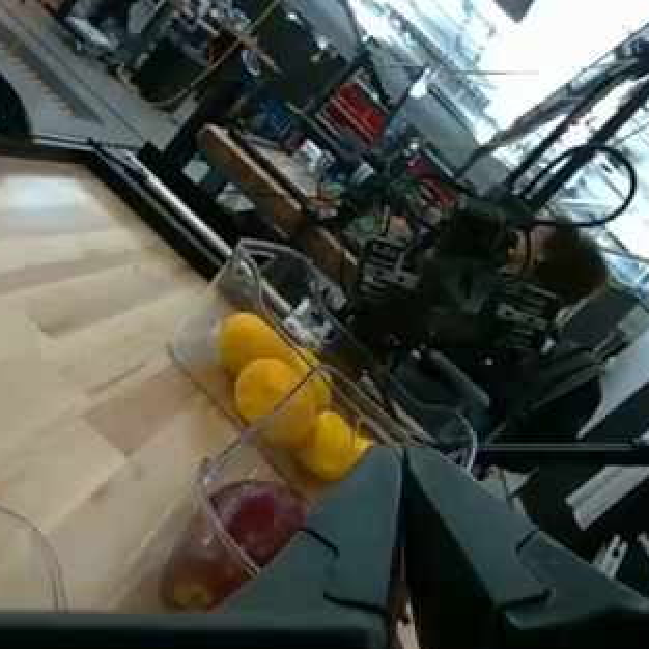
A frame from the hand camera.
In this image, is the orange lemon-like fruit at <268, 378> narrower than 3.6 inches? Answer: yes
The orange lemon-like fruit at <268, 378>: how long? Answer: 3.0 inches
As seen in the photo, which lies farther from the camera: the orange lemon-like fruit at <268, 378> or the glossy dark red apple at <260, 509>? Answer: the orange lemon-like fruit
